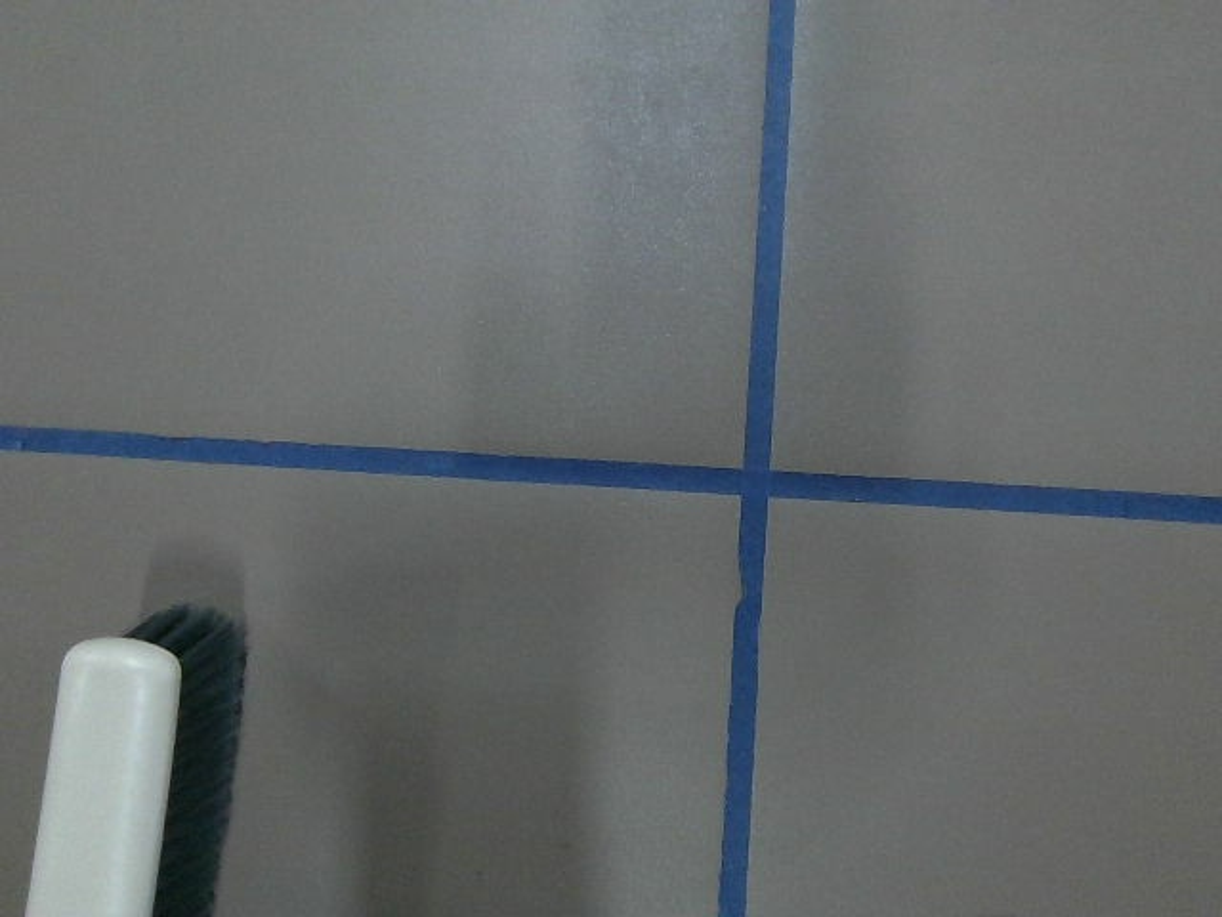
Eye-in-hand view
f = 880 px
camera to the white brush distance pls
The depth is 29.0cm.
